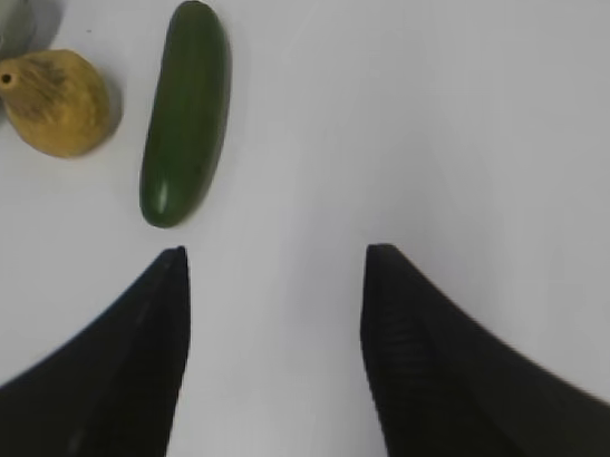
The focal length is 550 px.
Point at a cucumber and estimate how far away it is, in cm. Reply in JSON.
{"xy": [185, 133], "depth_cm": 36.9}
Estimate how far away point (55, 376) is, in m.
0.072
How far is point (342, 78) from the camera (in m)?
0.424
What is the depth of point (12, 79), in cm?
33.0
